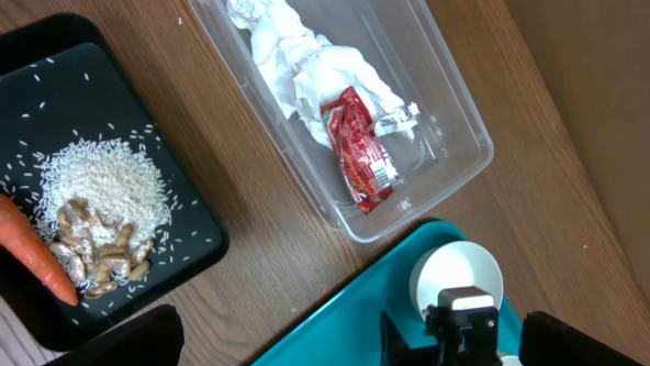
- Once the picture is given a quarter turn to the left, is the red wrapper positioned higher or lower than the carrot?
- Higher.
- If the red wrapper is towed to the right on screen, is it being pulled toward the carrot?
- No.
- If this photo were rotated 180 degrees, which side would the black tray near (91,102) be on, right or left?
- Right.
